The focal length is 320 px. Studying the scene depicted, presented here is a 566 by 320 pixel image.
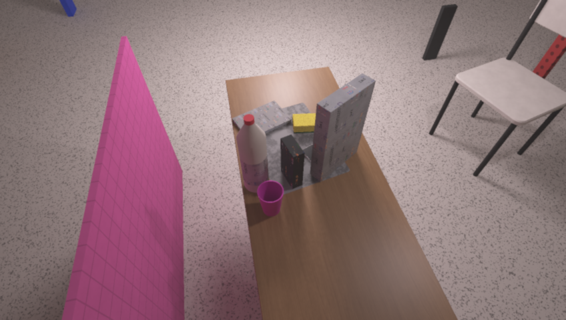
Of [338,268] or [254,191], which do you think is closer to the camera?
[338,268]

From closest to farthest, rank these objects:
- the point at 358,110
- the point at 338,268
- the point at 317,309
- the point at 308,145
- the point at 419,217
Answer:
the point at 317,309
the point at 338,268
the point at 358,110
the point at 308,145
the point at 419,217

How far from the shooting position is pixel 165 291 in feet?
3.977

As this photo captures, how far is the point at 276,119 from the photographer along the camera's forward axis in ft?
4.287

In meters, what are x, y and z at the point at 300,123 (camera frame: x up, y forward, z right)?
(0.146, 1.256, 0.070)

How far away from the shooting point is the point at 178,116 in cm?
225.4

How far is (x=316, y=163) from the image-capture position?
1074mm

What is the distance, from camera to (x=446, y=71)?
2571 mm

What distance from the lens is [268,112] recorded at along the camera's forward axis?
1335 mm

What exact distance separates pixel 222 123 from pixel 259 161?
130.5 cm

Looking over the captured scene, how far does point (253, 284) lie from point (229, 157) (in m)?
0.807

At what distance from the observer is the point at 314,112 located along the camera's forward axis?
1.354m

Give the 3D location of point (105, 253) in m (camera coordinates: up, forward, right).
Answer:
(-0.229, 0.786, -0.438)

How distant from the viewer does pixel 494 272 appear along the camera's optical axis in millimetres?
1545

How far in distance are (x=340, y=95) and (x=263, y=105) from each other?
1.758 ft

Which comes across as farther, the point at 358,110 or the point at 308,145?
the point at 308,145

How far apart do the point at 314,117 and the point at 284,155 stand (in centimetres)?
30.6
